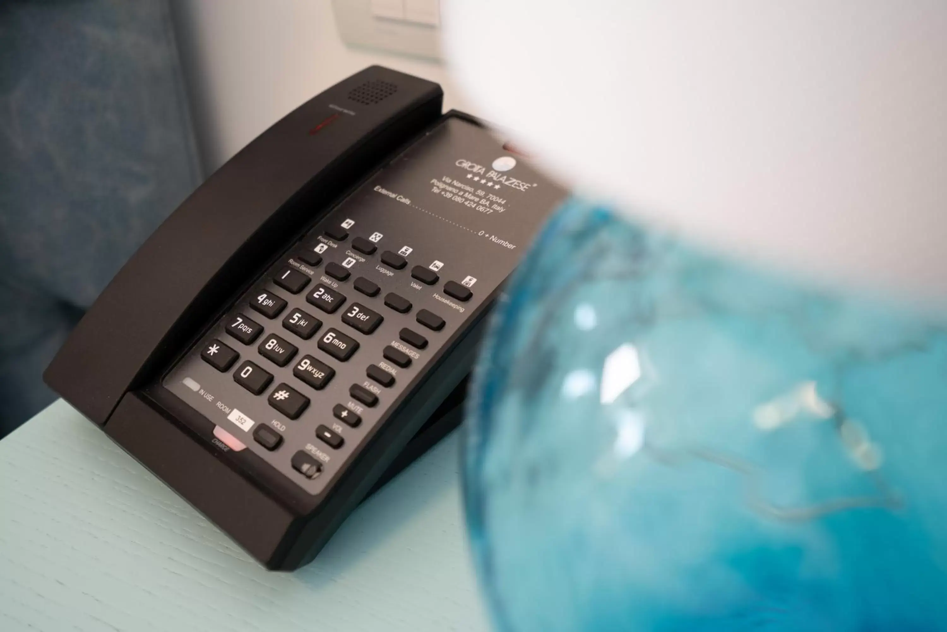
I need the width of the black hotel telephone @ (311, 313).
approx. 5.3 in
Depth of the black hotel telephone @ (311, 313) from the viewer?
approx. 14.6 in
